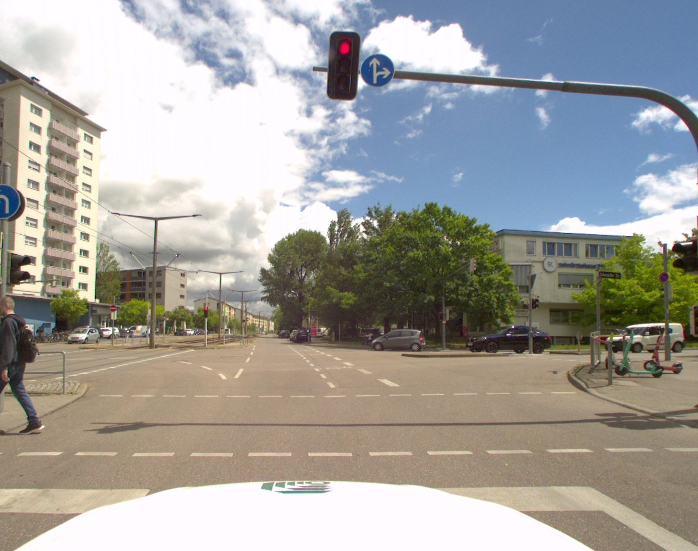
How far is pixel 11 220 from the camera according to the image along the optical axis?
21.9 feet

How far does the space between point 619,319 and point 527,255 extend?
10.7 meters

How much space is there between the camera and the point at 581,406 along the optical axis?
7.89 meters

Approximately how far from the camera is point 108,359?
1888 centimetres

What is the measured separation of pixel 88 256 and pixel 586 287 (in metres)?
69.7

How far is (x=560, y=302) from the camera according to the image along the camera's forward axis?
145 ft

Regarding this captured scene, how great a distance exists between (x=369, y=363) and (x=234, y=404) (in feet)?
33.8

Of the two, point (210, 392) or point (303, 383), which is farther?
point (303, 383)

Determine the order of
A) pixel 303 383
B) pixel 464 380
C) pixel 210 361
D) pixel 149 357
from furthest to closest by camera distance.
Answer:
1. pixel 149 357
2. pixel 210 361
3. pixel 464 380
4. pixel 303 383

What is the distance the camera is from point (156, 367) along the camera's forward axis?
48.9ft

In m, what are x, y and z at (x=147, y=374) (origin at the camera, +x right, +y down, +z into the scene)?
(-6.31, 3.03, 12.25)

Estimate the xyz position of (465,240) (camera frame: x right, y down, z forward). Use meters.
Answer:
(10.22, -2.92, 40.74)

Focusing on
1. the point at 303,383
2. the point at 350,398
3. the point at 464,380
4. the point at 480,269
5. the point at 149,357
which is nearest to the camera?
the point at 350,398

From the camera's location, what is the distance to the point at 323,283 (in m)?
51.5

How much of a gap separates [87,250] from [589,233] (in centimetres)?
6950

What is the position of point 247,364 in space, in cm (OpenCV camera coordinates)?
(-406, 351, 1621)

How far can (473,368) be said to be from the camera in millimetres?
14838

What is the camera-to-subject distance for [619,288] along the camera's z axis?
40393 millimetres

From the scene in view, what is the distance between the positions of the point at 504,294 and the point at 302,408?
37.1 meters

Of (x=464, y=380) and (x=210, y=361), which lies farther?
(x=210, y=361)

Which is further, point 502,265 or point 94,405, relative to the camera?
point 502,265

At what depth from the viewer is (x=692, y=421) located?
6.67 metres

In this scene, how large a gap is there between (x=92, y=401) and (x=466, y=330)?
1621 inches
